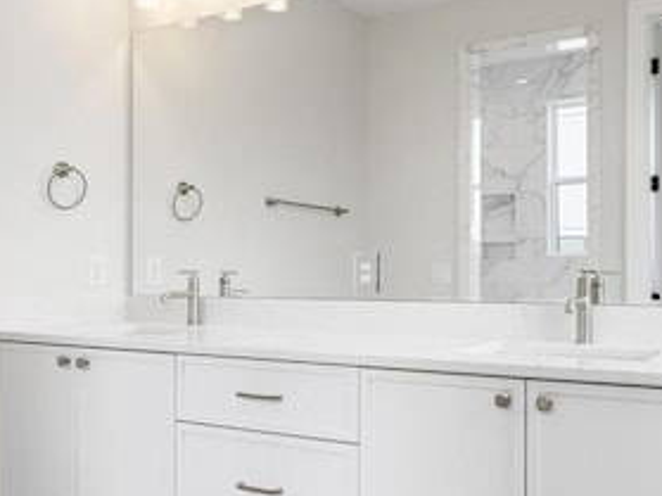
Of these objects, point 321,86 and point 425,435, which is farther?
point 321,86

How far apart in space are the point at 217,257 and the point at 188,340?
26.6 inches

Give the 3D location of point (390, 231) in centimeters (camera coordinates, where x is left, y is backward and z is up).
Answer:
(-19, -233, 5)

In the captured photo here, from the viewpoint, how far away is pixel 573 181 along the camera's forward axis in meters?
1.98

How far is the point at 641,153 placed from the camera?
1.89 m

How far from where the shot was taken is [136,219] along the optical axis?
2932mm

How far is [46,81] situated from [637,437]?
2.23m

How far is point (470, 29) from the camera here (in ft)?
7.14

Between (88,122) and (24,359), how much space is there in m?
0.89

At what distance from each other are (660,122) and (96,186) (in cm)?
194

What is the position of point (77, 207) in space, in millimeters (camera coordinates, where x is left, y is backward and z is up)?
(865, -2768, 133)

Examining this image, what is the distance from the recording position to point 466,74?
2190mm

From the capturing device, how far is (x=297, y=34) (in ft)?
8.45

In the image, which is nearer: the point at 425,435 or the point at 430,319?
the point at 425,435

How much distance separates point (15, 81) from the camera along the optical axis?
260 centimetres

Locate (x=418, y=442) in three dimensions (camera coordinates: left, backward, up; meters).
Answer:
(-0.19, -1.57, -0.42)

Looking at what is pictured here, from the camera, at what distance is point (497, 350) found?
6.15ft

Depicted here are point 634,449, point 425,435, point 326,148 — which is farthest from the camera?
point 326,148

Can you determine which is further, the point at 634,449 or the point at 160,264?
the point at 160,264

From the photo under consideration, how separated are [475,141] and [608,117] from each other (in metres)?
0.39

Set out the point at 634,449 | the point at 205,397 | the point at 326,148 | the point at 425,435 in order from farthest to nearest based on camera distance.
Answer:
the point at 326,148
the point at 205,397
the point at 425,435
the point at 634,449

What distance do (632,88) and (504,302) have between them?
26.4 inches

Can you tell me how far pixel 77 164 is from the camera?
278cm
